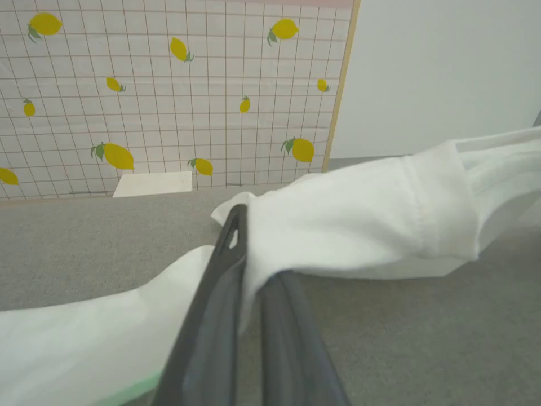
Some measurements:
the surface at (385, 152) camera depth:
128.7 cm.
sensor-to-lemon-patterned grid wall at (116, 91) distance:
70.4 cm.
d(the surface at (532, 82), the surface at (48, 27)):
182.4 cm.
